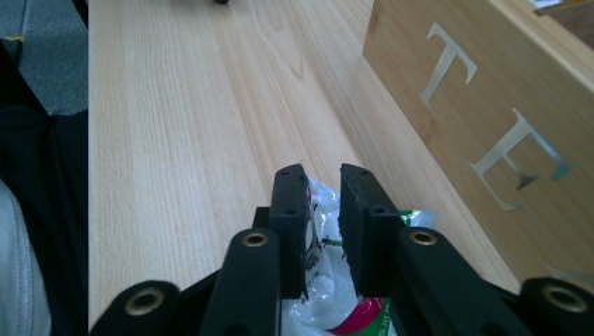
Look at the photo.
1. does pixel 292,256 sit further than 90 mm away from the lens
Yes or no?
no
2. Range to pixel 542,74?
Judging by eye, pixel 542,74 is 94 mm from the camera.
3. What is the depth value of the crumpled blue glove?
There isn't a crumpled blue glove in this view.
